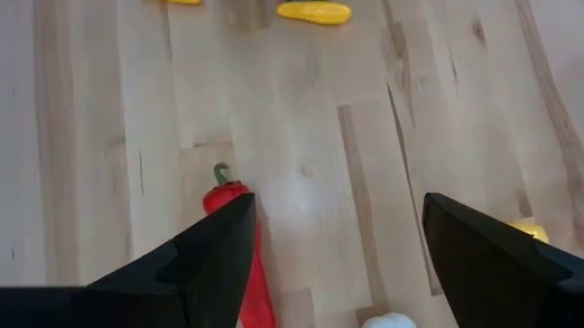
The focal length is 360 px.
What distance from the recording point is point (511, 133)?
0.28 meters

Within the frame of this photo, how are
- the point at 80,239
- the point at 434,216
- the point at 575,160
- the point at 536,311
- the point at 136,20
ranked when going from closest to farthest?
the point at 536,311 → the point at 434,216 → the point at 575,160 → the point at 80,239 → the point at 136,20

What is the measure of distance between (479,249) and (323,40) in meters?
0.26

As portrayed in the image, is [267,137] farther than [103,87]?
No

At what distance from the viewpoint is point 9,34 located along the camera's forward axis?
0.34 meters

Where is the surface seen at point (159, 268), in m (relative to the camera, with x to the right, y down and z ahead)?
(-0.023, 0.018, 0.066)

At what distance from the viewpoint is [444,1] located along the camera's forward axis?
29.6 centimetres

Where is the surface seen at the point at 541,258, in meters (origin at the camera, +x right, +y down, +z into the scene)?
(0.046, 0.017, 0.065)

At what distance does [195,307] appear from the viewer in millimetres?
67

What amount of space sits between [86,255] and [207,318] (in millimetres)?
274

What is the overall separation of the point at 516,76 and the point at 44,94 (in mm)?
397

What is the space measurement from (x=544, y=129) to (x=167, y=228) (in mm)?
306

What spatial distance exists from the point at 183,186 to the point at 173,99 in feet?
0.24

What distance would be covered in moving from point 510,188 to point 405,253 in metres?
0.10

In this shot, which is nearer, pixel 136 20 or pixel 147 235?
pixel 147 235

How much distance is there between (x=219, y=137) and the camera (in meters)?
0.30

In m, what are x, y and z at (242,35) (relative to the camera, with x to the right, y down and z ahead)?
(-0.042, -0.111, 0.313)

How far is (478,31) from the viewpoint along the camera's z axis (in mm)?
289

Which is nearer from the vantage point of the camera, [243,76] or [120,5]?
[243,76]

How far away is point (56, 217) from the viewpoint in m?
0.31

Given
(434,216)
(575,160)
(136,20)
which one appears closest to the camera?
(434,216)

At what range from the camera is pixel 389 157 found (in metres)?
0.28

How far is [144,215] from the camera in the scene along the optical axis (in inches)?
11.81
